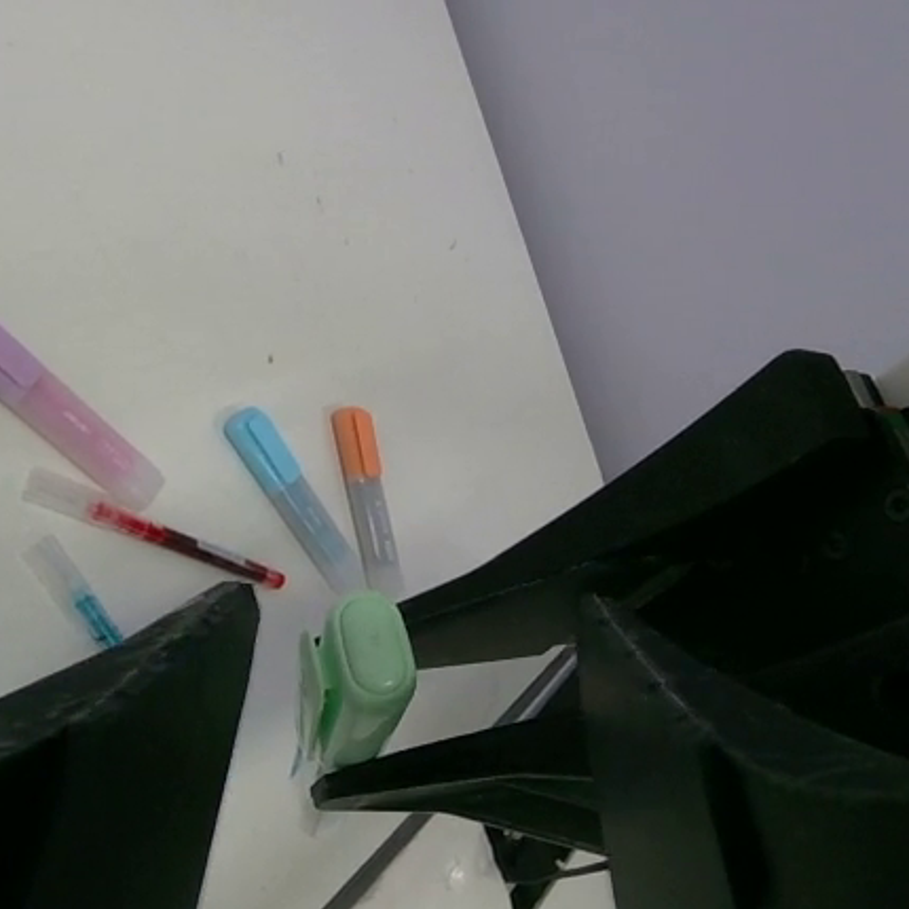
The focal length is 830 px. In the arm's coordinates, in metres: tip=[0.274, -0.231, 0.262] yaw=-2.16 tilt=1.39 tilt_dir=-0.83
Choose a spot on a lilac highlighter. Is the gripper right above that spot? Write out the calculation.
Lilac highlighter: at (30, 396)
Going straight down, the gripper lands at: (404, 609)
Error right in the picture ≈ 0.020 m, after correcting for the viewing angle (in raw pixels, the point is left of the landing spot)
Error up in the picture ≈ 0.134 m
Picture right, in the arm's axes = (cos(yaw), sin(yaw)) = (cos(-2.16), sin(-2.16)) = (-0.556, -0.831)
Picture up, in the arm's axes = (-sin(yaw), cos(yaw)) = (0.831, -0.556)
Move = error right × picture right + error up × picture up = 0.020 × (-0.556, -0.831) + 0.134 × (0.831, -0.556) = (0.100, -0.091) m
Goal = tip + move = (0.274, -0.231) + (0.100, -0.091) = (0.374, -0.322) m
Distance to move = √(0.100² + (-0.091)²) = 0.135 m
Lined up (within 0.02 m)? 0.135 ≥ 0.02, so no
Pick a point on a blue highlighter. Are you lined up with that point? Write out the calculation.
Blue highlighter: at (286, 491)
Going straight down, the gripper lands at: (404, 609)
Error right in the picture ≈ 0.163 m, after correcting for the viewing angle (in raw pixels, the point is left of the landing spot)
Error up in the picture ≈ 0.140 m
Picture right, in the arm's axes = (cos(yaw), sin(yaw)) = (cos(-2.16), sin(-2.16)) = (-0.556, -0.831)
Picture up, in the arm's axes = (-sin(yaw), cos(yaw)) = (0.831, -0.556)
Move = error right × picture right + error up × picture up = 0.163 × (-0.556, -0.831) + 0.140 × (0.831, -0.556) = (0.026, -0.213) m
Goal = tip + move = (0.274, -0.231) + (0.026, -0.213) = (0.300, -0.444) m
Distance to move = √(0.026² + (-0.213)²) = 0.215 m
Lined up (within 0.02 m)? 0.215 ≥ 0.02, so no
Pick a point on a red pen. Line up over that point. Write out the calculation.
Red pen: at (170, 540)
Going straight down, the gripper lands at: (404, 609)
Error right in the picture ≈ 0.100 m, after correcting for the viewing angle (in raw pixels, the point is left of the landing spot)
Error up in the picture ≈ 0.095 m
Picture right, in the arm's axes = (cos(yaw), sin(yaw)) = (cos(-2.16), sin(-2.16)) = (-0.556, -0.831)
Picture up, in the arm's axes = (-sin(yaw), cos(yaw)) = (0.831, -0.556)
Move = error right × picture right + error up × picture up = 0.100 × (-0.556, -0.831) + 0.095 × (0.831, -0.556) = (0.023, -0.136) m
Goal = tip + move = (0.274, -0.231) + (0.023, -0.136) = (0.297, -0.367) m
Distance to move = √(0.023² + (-0.136)²) = 0.138 m
Lined up before the move (within 0.02 m)? 0.138 ≥ 0.02, so no
